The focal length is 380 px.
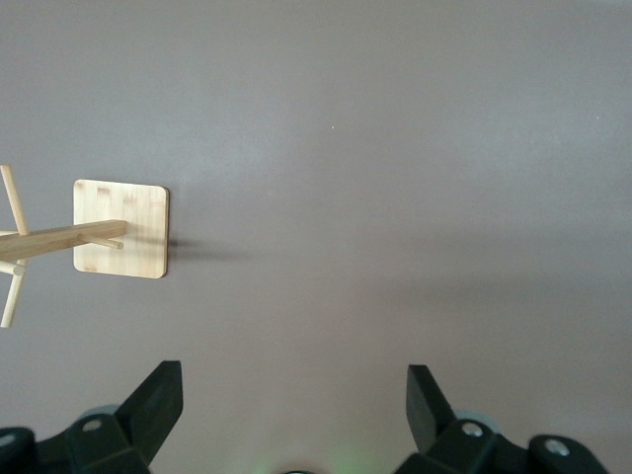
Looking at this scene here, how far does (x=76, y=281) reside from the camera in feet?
2.209

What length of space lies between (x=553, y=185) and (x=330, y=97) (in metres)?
0.397

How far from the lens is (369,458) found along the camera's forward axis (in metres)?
0.697

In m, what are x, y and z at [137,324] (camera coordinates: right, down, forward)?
(-0.324, 0.148, 0.680)

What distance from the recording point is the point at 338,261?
0.656 m

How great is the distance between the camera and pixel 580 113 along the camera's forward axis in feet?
2.017

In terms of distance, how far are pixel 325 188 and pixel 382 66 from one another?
21.5 centimetres

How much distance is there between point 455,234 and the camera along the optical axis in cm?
64.4

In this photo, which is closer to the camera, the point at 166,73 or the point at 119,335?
the point at 166,73

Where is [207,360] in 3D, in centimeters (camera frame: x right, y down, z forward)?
(-20.0, 21.5, 68.5)

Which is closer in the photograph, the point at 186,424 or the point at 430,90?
the point at 430,90

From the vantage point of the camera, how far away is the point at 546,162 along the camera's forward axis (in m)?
0.626

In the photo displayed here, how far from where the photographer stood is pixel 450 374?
673 millimetres

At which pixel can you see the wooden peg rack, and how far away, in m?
(110,232), 0.601 m

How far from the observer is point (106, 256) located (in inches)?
25.86

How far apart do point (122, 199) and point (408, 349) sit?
0.553 metres

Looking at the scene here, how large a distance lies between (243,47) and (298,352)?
0.520 m
